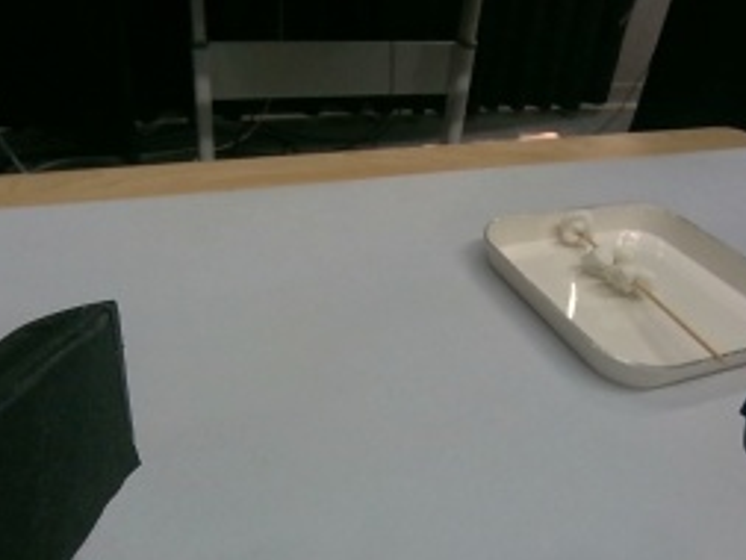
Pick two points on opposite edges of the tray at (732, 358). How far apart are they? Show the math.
Actual span: about 15.5 cm
Edges: (522, 215), (745, 364)
Apparent span = sqrt((745 - 522)^2 + (364 - 215)^2) = 268 px
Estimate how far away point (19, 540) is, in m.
0.066
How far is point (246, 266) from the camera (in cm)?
36.5
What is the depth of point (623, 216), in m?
0.432
